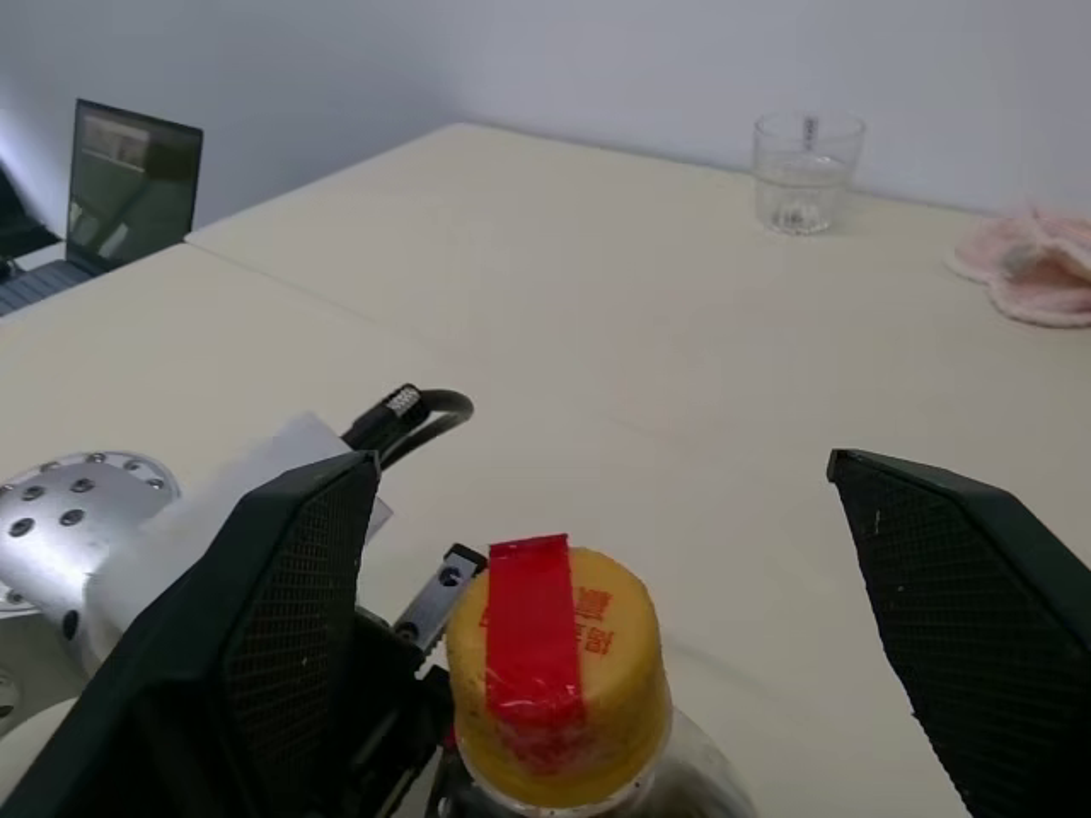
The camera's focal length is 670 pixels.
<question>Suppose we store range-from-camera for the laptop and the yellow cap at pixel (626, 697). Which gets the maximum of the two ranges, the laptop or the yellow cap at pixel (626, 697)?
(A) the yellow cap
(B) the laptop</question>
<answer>(B)</answer>
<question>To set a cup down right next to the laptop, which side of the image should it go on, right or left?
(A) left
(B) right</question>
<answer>(A)</answer>
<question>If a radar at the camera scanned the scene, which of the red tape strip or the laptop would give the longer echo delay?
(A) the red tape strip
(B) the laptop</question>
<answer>(B)</answer>
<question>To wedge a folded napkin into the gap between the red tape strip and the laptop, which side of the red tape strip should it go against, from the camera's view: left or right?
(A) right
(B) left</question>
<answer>(B)</answer>
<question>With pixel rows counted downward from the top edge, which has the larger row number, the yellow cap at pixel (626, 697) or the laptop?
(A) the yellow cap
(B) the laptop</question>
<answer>(A)</answer>
